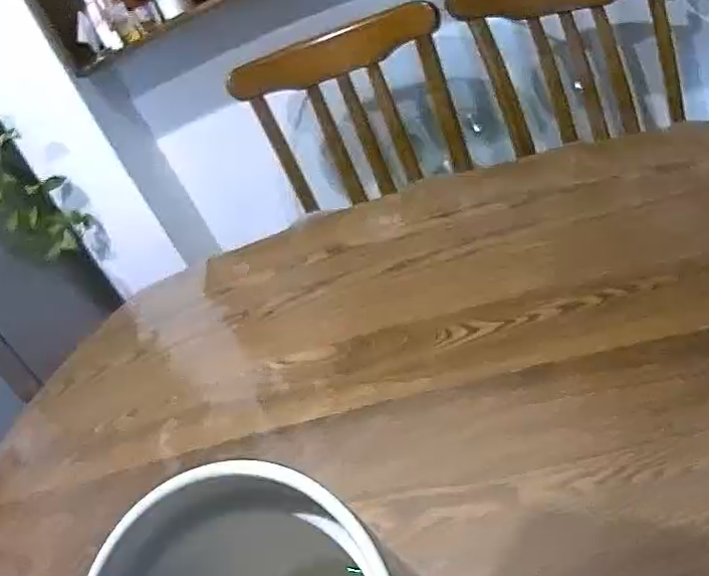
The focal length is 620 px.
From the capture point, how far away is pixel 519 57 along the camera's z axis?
1243mm

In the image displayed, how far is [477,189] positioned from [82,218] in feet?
3.778

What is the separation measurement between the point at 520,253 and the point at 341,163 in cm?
84.6

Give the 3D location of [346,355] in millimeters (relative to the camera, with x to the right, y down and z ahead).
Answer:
(-6, 50, 461)

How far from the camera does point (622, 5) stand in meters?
1.158

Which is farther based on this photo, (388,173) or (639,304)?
(388,173)

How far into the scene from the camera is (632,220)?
1.522 feet

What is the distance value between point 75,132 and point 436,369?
4.103 ft

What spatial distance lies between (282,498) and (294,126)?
135.9 centimetres

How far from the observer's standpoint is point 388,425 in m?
0.379

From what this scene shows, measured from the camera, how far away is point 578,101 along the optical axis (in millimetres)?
1221

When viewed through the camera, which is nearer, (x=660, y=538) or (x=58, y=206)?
(x=660, y=538)

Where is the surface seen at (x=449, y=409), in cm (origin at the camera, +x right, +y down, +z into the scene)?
(5.8, 7.4, 37.1)

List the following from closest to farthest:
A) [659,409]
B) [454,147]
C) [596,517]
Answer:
[596,517] < [659,409] < [454,147]

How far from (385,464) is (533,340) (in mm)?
128

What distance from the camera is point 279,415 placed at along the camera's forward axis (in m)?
0.433

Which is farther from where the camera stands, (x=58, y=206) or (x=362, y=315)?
(x=58, y=206)

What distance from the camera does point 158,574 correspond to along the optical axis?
128 millimetres

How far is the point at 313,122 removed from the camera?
1.399m

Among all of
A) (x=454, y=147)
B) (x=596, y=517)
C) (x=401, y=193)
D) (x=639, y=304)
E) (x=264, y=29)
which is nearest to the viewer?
(x=596, y=517)

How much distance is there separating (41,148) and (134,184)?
261 millimetres

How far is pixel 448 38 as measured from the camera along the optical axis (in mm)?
1270

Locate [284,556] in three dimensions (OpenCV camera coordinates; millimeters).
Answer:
(-17, 62, 136)
